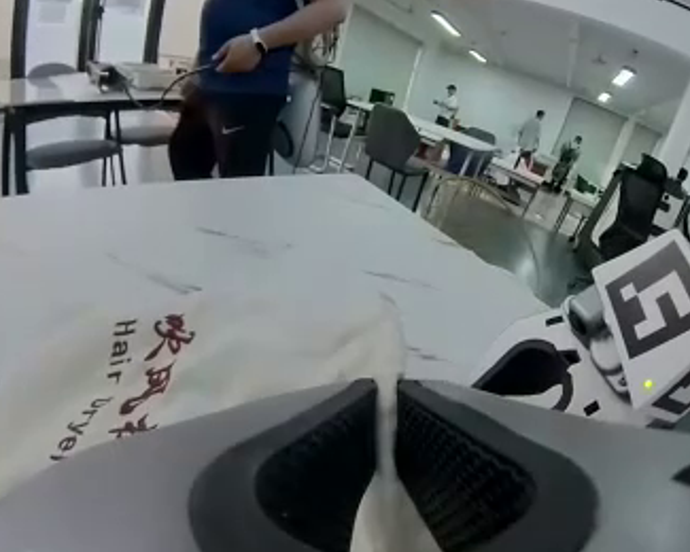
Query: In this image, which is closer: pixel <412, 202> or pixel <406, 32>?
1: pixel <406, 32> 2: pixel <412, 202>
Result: 2
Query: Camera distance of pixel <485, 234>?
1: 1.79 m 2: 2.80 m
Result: 2
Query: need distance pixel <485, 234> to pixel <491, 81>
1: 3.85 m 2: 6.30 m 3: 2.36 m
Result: 1
